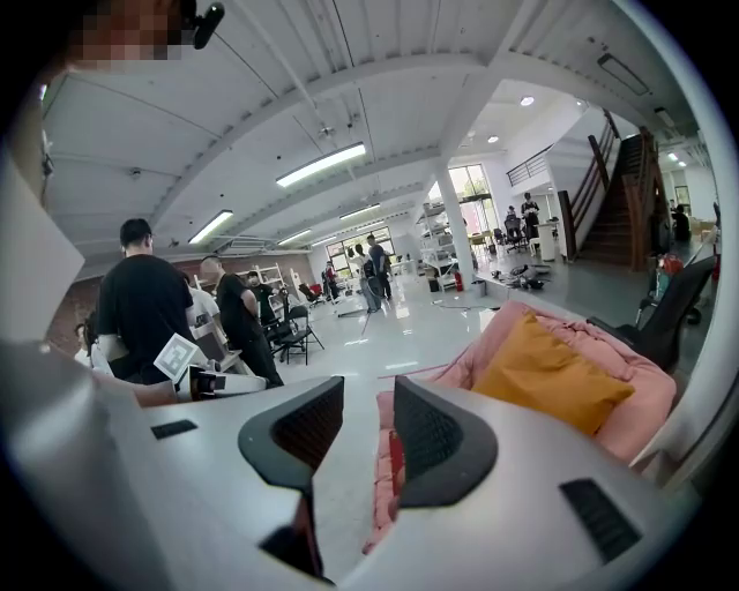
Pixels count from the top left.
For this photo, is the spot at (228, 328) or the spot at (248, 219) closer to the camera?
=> the spot at (228, 328)
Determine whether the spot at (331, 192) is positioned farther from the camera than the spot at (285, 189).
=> yes
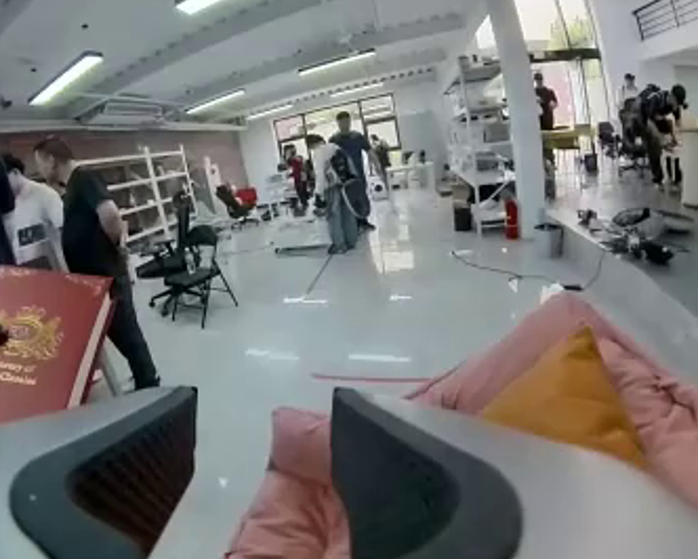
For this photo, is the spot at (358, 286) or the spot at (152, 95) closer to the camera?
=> the spot at (358, 286)
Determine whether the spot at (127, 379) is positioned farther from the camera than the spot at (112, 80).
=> no
